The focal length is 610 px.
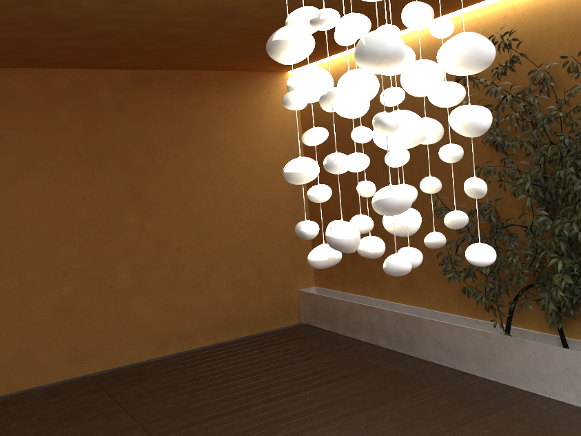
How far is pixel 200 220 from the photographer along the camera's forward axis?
6.68 m

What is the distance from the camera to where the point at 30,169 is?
5.77m

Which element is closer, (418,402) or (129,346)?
(418,402)

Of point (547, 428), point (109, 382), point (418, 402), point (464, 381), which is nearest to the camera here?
point (547, 428)

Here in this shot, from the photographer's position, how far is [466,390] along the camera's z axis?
4.76 meters

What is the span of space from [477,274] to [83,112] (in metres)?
4.03

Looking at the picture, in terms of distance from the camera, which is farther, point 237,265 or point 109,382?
point 237,265

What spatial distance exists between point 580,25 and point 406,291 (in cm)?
291

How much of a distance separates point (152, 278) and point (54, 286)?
97 cm

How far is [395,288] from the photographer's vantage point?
6.19 meters

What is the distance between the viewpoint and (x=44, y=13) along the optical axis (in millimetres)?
4037

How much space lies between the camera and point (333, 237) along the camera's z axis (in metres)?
1.67

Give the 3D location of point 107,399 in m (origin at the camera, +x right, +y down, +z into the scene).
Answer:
(-1.57, 1.55, 5.28)

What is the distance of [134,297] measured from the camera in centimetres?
632

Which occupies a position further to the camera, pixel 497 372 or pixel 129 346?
pixel 129 346

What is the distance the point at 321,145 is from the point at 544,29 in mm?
3045

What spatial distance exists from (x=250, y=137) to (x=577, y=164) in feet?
12.7

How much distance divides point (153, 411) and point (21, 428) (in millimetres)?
1010

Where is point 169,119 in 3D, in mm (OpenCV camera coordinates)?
(-1281, -1051, 6475)

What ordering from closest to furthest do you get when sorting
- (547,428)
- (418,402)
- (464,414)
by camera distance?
1. (547,428)
2. (464,414)
3. (418,402)

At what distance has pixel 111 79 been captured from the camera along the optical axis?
6.15 m

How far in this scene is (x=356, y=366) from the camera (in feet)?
18.2

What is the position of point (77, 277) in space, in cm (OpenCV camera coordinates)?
(-209, 58, 602)
